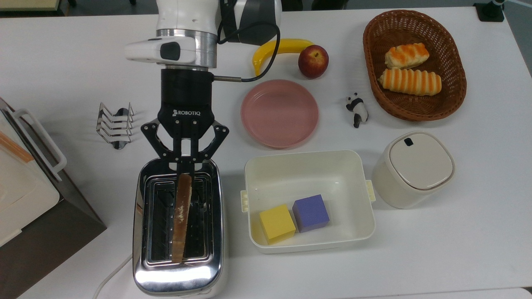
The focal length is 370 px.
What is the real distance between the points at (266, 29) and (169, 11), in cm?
15.7
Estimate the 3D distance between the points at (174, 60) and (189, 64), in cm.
2.3
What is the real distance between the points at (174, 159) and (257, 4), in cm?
27.0
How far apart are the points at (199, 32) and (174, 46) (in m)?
0.045
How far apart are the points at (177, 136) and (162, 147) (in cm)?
2.9
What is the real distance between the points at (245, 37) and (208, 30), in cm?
9.4
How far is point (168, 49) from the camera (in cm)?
48.5
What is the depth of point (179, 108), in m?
0.553
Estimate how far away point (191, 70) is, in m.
0.574
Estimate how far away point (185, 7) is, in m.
0.508
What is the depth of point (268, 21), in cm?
58.7
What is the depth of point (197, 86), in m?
0.531
